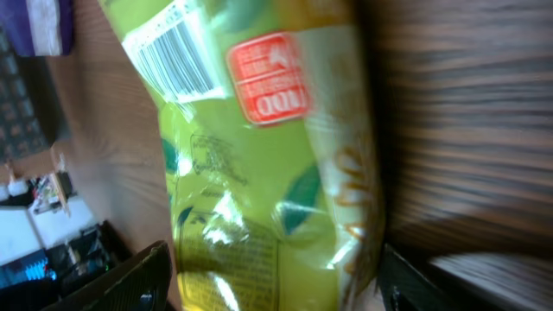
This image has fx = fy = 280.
Q: Which way is the green packet @ (x=248, y=66) from the fingertips, left or right, and how far?
A: Left 0.006 m.
Q: Which way is the purple plastic-wrapped packet @ (x=35, y=20) from the fingertips, left or right, and how far?
A: Left 0.232 m.
Q: Could you estimate how far the green packet @ (x=248, y=66) is from the camera?
A: 0.065 m.
Q: Tell me whether the green packet @ (x=248, y=66) is above or below the gripper axis in the wrist view, and how far.
A: Up 0.063 m.
